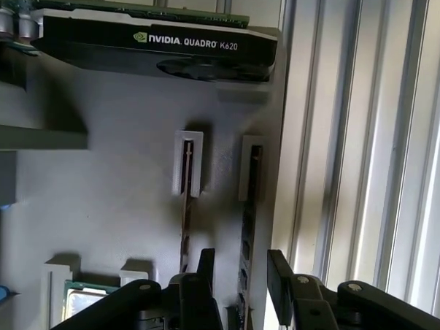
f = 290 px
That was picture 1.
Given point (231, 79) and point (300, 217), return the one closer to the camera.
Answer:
point (231, 79)
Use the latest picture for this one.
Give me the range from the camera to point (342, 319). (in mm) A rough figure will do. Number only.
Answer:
107
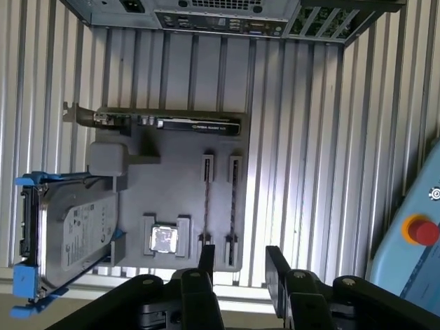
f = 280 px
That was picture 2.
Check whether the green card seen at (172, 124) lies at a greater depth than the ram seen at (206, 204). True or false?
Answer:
False
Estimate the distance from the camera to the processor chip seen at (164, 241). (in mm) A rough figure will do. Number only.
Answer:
363
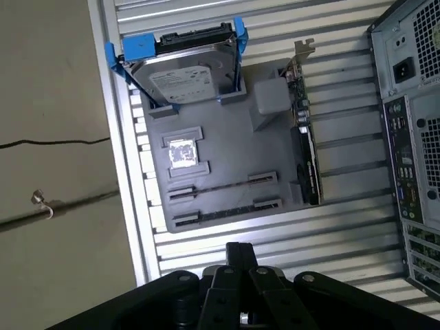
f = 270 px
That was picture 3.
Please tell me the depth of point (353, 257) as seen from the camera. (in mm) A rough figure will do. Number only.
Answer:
379
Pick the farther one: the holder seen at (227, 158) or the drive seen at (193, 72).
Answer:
holder
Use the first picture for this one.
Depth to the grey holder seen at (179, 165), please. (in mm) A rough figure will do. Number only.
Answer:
160
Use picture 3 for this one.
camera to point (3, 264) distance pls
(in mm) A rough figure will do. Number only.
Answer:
1212
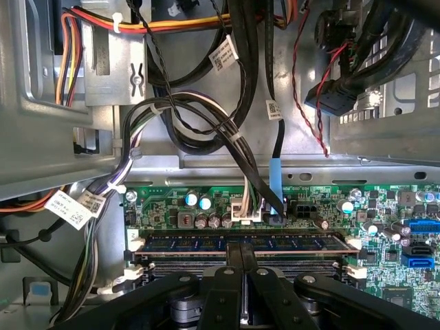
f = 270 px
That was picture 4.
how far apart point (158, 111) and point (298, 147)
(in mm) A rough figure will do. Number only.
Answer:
104
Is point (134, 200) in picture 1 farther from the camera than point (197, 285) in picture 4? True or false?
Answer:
True
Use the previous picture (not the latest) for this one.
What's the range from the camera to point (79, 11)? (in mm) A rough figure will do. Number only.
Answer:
1156
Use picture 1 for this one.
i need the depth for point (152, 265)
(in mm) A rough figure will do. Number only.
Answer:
179
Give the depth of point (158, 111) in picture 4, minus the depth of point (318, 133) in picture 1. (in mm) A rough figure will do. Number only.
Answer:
-26
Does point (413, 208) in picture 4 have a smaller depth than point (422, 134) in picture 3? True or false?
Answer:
True
